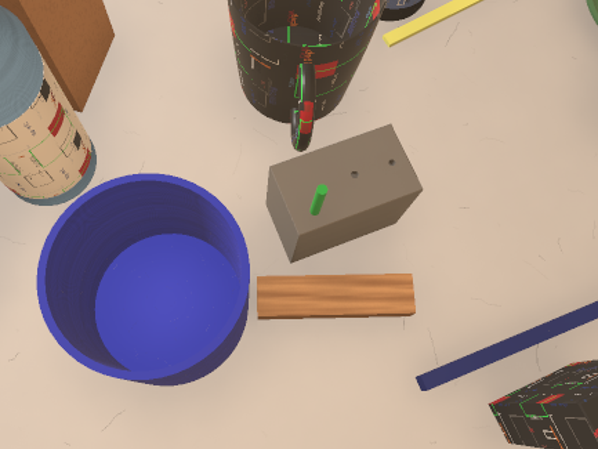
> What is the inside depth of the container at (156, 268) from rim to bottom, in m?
0.10
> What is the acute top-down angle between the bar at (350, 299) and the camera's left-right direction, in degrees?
2
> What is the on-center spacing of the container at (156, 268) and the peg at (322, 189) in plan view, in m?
0.10
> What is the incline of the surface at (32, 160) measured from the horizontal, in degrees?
90
